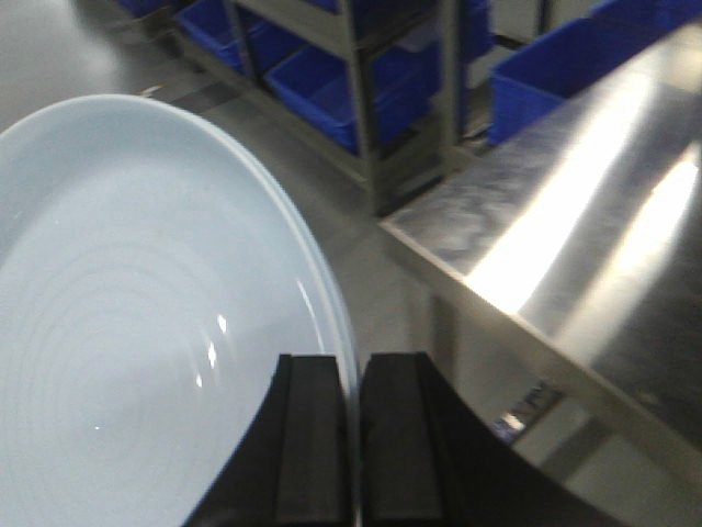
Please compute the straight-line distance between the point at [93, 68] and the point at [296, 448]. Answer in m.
2.818 meters.

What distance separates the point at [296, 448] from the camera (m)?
0.085 meters.

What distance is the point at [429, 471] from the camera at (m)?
0.079 meters.

